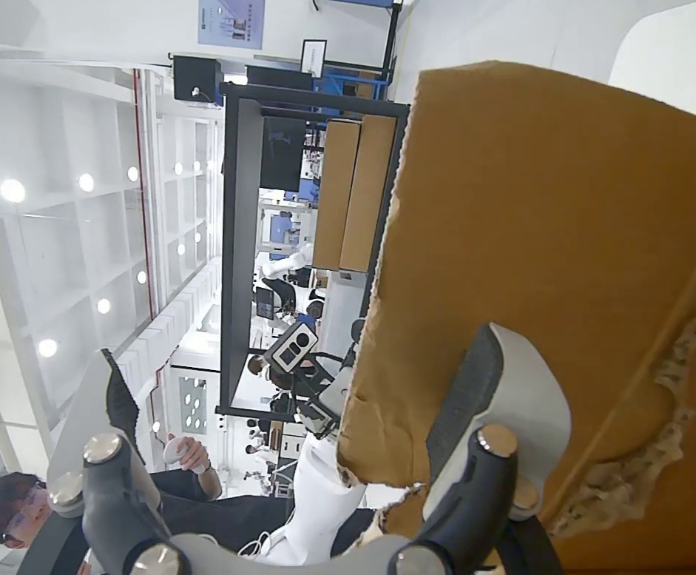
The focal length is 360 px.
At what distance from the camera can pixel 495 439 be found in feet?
0.24

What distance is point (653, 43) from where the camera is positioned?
352 mm

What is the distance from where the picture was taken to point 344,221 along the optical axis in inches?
29.85

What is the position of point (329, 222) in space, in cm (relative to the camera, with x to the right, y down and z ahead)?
(-4.5, -12.9, 76.8)

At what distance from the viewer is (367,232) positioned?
0.75 metres

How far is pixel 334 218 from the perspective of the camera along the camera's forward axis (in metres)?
0.76

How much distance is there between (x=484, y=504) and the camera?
65 millimetres

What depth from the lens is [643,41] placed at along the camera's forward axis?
14.34 inches

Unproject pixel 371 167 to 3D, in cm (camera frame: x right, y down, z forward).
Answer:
(4.1, -22.4, 71.2)

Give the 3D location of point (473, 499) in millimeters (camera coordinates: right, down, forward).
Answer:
(23, 39, 65)

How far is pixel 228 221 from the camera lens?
71.5 cm

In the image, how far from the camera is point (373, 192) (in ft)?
2.38
